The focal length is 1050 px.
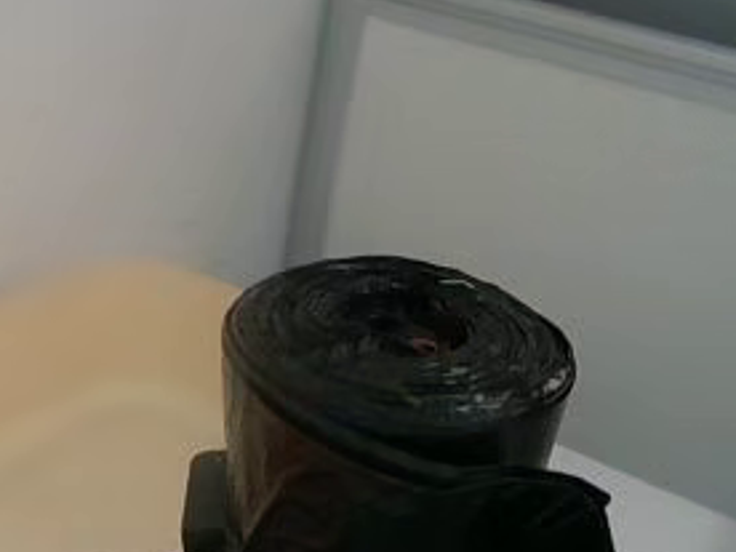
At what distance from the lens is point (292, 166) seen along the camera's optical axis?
0.788 meters

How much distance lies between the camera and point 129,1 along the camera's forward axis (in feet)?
1.844

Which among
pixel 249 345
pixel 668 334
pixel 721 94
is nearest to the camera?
pixel 249 345

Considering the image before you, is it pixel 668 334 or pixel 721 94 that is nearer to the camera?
pixel 721 94

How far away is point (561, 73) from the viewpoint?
68.0cm

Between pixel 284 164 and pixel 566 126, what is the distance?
208mm

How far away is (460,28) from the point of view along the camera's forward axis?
0.703 metres

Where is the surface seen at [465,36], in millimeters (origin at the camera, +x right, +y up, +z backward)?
(62, 153, -702)

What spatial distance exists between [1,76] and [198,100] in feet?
0.540

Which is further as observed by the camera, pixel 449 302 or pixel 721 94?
pixel 721 94

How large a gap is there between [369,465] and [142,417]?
496 mm

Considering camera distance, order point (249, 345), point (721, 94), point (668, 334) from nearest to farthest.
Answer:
point (249, 345), point (721, 94), point (668, 334)

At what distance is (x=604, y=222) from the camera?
0.697 meters

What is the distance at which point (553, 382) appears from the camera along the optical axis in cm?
14.9

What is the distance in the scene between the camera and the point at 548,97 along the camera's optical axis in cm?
68.8

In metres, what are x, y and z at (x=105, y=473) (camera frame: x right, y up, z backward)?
(-0.144, -0.108, -0.562)

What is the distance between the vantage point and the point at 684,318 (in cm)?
69.2

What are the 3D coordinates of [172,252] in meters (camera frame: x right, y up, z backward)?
(-0.129, 0.015, -0.693)

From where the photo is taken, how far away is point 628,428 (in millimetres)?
732

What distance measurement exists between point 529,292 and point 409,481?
0.608 m

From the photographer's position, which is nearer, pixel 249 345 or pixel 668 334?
pixel 249 345

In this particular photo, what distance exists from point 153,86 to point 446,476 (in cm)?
50.4

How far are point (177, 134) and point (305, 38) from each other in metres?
0.137
